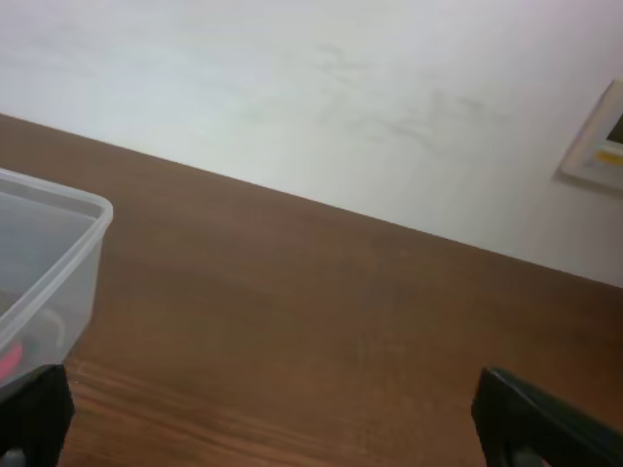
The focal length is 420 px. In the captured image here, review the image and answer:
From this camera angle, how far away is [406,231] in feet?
2.09

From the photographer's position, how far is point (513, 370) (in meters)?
0.42

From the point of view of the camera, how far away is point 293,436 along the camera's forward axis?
282 mm

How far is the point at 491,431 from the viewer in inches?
3.63

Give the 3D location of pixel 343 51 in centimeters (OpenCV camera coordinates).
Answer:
(4.0, -23.3, 54.3)

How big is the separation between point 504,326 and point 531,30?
0.35 meters

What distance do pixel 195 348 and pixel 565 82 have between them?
1.773ft

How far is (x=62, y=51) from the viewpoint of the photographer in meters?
0.55

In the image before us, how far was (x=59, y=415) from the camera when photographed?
0.09m

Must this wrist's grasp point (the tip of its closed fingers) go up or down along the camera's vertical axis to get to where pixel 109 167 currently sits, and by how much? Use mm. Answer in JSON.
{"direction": "up", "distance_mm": 121}

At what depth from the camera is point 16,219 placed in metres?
0.27

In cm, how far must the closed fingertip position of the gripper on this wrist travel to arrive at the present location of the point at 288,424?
21.8

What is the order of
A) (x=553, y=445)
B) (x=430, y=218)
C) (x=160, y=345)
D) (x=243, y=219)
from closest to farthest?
(x=553, y=445), (x=160, y=345), (x=243, y=219), (x=430, y=218)

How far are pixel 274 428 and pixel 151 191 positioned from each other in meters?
0.34

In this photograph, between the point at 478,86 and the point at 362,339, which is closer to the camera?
the point at 362,339

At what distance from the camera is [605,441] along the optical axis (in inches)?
2.61

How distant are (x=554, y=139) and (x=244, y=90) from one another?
0.41 metres

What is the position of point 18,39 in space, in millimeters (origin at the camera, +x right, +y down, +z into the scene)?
(-405, -270, 538)

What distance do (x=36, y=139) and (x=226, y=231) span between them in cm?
30.8

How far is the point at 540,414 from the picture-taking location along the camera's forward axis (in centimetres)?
7.6

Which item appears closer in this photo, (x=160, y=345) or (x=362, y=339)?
(x=160, y=345)

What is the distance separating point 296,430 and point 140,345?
0.13 meters

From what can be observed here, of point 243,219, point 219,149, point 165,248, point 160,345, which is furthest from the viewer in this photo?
point 219,149

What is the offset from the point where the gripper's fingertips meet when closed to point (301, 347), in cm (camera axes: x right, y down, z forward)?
(0.1, 6.2, 26.4)

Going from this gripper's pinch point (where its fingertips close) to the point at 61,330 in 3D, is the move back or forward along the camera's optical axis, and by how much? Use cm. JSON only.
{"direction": "forward", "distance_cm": 16.3}

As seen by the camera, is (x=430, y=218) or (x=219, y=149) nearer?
(x=219, y=149)

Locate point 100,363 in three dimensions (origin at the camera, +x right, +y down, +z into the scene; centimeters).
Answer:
(-14.7, 9.1, 27.9)
